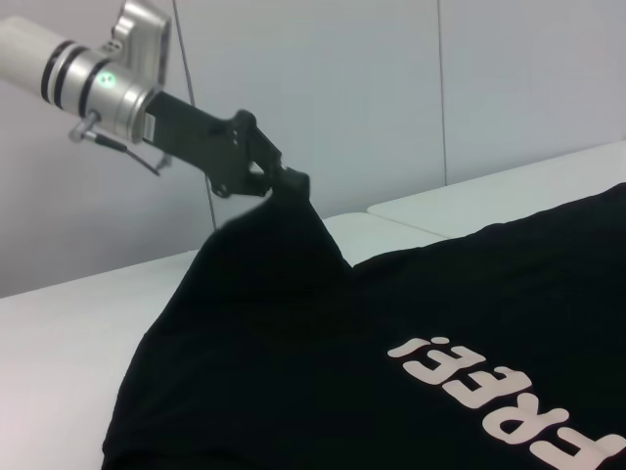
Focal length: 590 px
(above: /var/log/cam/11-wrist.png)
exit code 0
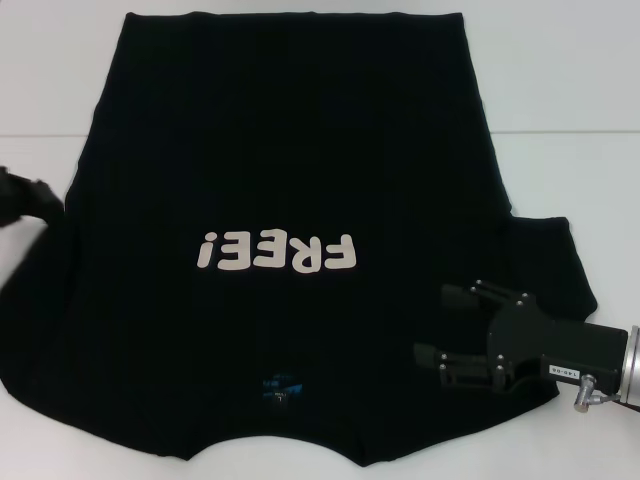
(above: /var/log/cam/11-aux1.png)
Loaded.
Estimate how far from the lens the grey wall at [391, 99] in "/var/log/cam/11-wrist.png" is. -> Depth: 91.8 centimetres.
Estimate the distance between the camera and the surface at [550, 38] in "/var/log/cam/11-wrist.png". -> Estimated at 99.3 centimetres.
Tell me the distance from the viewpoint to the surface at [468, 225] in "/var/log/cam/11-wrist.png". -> About 73.9 centimetres from the camera.
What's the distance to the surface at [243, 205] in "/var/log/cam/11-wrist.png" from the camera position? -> It's roughly 86.8 centimetres from the lens.
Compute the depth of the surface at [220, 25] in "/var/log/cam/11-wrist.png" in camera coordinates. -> Estimated at 79.9 centimetres.
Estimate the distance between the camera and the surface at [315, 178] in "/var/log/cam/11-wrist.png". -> 90.5 centimetres or so.
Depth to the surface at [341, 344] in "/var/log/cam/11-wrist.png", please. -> Around 46.4 centimetres.
